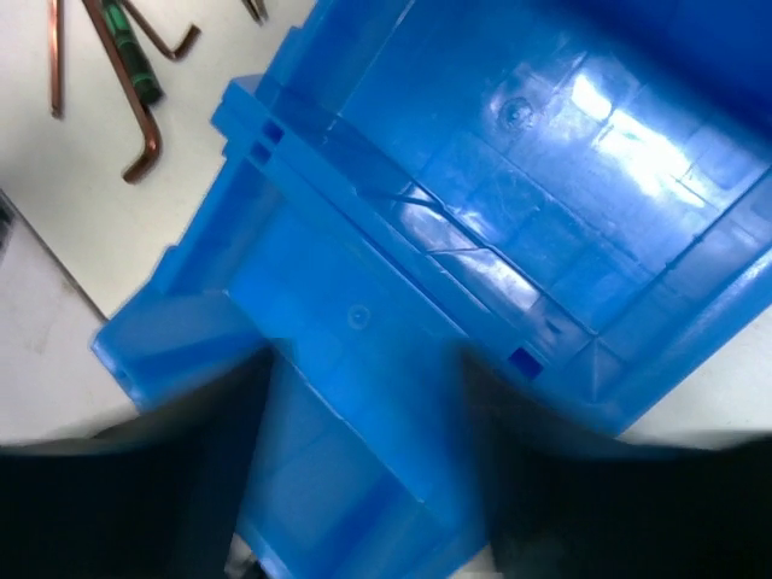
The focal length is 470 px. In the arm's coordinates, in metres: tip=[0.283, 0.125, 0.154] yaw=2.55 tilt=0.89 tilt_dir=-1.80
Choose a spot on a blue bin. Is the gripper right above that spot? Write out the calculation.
Blue bin: at (484, 171)
Going straight down, the gripper lands at: (471, 309)
Offset right in the image ≈ 0.007 m
Offset up in the image ≈ 0.079 m
Image right, in the arm's axes = (cos(yaw), sin(yaw)) = (cos(2.55), sin(2.55)) = (-0.830, 0.558)
Image up, in the arm's axes = (-sin(yaw), cos(yaw)) = (-0.558, -0.830)
Move = offset right × image right + offset up × image up = 0.007 × (-0.830, 0.558) + 0.079 × (-0.558, -0.830) = (-0.050, -0.062) m
New position = tip + move = (0.283, 0.125) + (-0.050, -0.062) = (0.233, 0.063) m
Distance to move = √((-0.050)² + (-0.062)²) = 0.080 m
Lined up (within 0.02 m)? 0.080 ≥ 0.02, so no
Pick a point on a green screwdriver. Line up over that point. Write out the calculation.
Green screwdriver: at (142, 77)
Going straight down, the gripper lands at: (471, 309)
Offset right in the image ≈ -0.248 m
Offset up in the image ≈ 0.165 m
Image right, in the arm's axes = (cos(yaw), sin(yaw)) = (cos(2.55), sin(2.55)) = (-0.830, 0.558)
Image up, in the arm's axes = (-sin(yaw), cos(yaw)) = (-0.558, -0.830)
Move = offset right × image right + offset up × image up = -0.248 × (-0.830, 0.558) + 0.165 × (-0.558, -0.830) = (0.114, -0.275) m
New position = tip + move = (0.283, 0.125) + (0.114, -0.275) = (0.397, -0.150) m
Distance to move = √(0.114² + (-0.275)²) = 0.298 m
Lined up already (within 0.02 m)? 0.298 ≥ 0.02, so no
